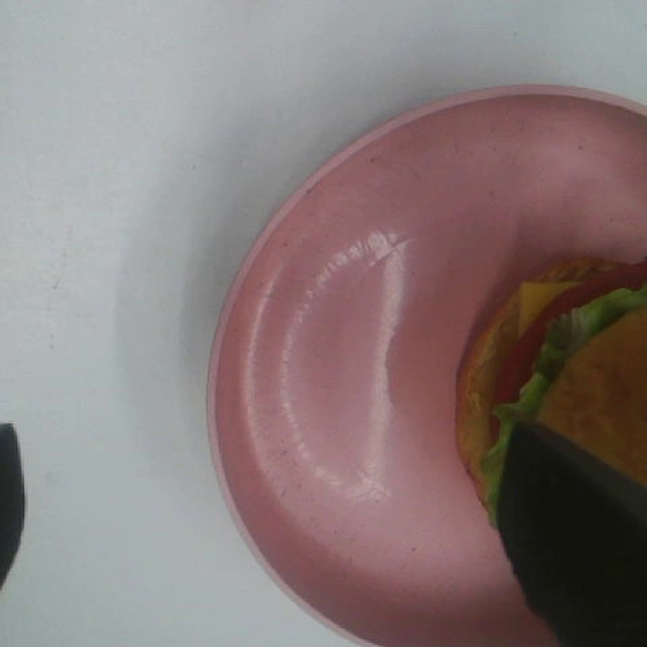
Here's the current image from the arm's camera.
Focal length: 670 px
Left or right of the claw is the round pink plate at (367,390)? It's right for the round pink plate at (367,390).
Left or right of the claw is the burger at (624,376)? It's right for the burger at (624,376).
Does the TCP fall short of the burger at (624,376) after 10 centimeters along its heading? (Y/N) N.
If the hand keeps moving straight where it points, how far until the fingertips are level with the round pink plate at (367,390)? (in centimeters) That'd be 12.7 centimeters.
